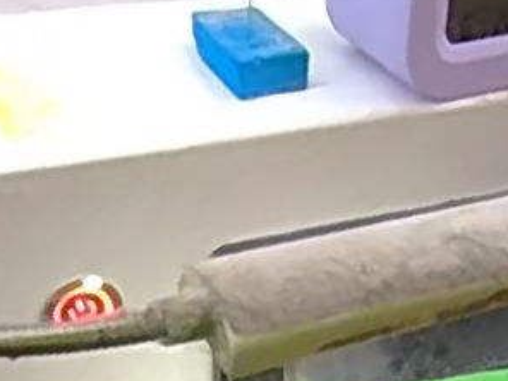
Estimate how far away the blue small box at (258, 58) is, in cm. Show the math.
Edges: (197, 51), (308, 52)
True span ≈ 3.3 cm
Span in the image = √((308 − 197)² + (52 − 51)²) = 111 px
Focal length ≈ 1110 px
Depth = focal length × true span / span in the image = 1110 × 3.3 / 111 = 33.0 cm
